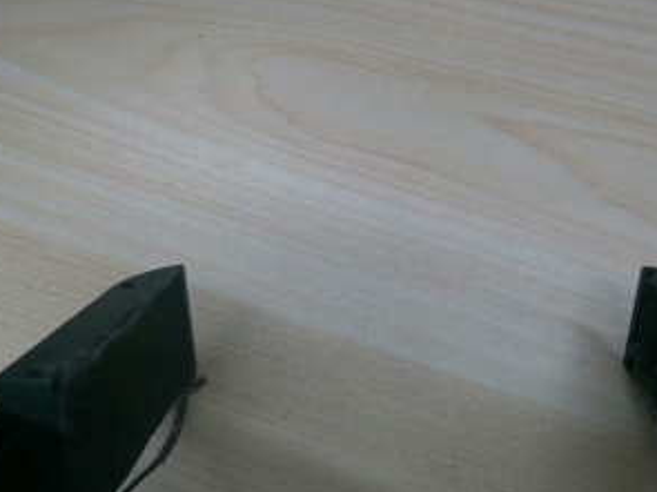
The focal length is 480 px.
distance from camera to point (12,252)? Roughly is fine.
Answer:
~12 centimetres
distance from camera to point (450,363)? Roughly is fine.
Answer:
~10 centimetres
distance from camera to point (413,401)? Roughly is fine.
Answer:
~9 centimetres
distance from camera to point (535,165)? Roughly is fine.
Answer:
~12 centimetres
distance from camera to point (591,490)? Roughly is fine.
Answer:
~8 centimetres
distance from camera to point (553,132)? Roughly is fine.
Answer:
~12 centimetres
